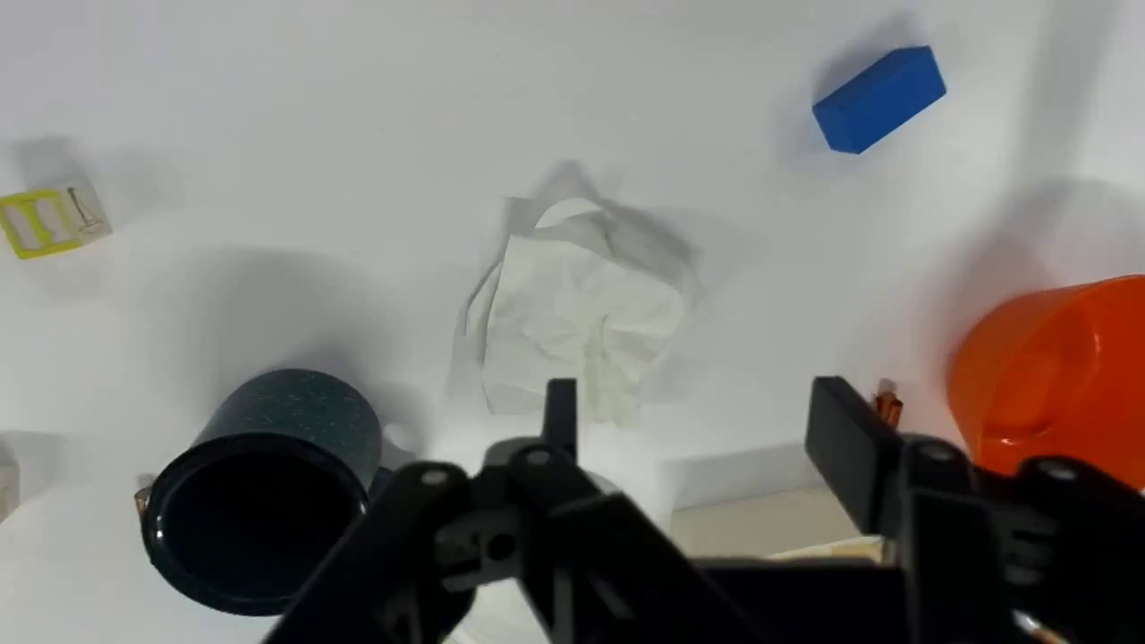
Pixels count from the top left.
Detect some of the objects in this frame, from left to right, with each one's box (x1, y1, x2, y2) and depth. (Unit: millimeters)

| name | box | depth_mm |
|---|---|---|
| yellow and clear plastic object | [0, 184, 111, 259] | 312 |
| small beige object | [0, 464, 19, 521] | 372 |
| white crumpled tissue | [466, 198, 701, 427] | 390 |
| blue rectangular block | [813, 47, 946, 154] | 365 |
| orange plastic cup | [947, 275, 1145, 489] | 481 |

